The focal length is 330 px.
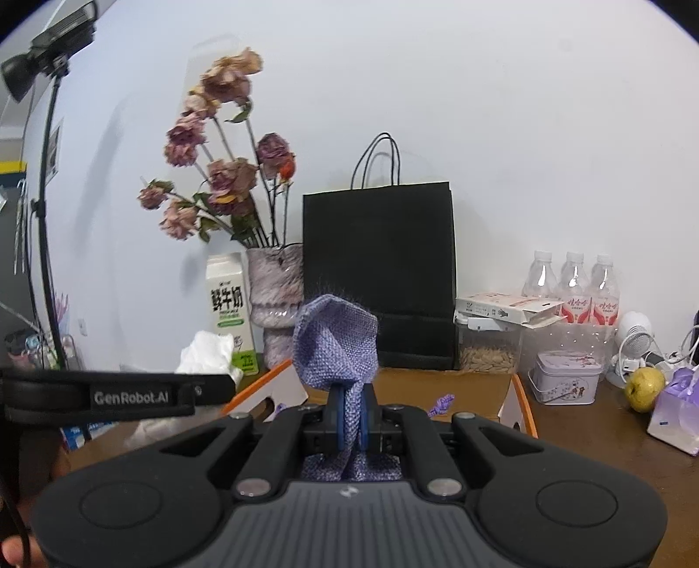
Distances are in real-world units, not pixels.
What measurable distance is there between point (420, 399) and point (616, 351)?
37.9 centimetres

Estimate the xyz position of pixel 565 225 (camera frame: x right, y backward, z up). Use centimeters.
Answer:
(37.8, -46.6, 15.7)

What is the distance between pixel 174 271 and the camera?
32.55 inches

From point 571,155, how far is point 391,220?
363mm

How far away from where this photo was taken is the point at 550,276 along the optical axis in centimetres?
47.9

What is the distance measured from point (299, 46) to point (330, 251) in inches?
20.25

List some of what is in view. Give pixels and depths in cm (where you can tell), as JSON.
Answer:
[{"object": "purple woven cloth pouch", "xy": [336, 344]}, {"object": "yellow fruit", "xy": [644, 389]}, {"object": "tin", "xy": [563, 382], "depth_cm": 40.3}, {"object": "tissue pack", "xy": [677, 410]}, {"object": "box", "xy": [472, 389], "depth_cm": 40.7}, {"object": "white bag", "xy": [207, 354], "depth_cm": 21.0}]

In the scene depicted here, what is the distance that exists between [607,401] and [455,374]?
0.933 feet

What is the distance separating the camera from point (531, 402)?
43.4cm

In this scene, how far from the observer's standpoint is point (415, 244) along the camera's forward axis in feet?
1.531

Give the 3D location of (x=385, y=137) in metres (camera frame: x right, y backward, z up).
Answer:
(0.063, -0.526, 0.322)

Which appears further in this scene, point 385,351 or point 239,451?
point 385,351

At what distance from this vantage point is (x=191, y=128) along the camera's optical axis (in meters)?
0.398

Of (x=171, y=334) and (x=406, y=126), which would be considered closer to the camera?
(x=406, y=126)

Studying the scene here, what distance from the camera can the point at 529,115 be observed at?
43.6cm

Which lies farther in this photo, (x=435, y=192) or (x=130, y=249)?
(x=130, y=249)

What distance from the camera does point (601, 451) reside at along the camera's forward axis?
288 mm

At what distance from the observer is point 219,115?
64.9 cm
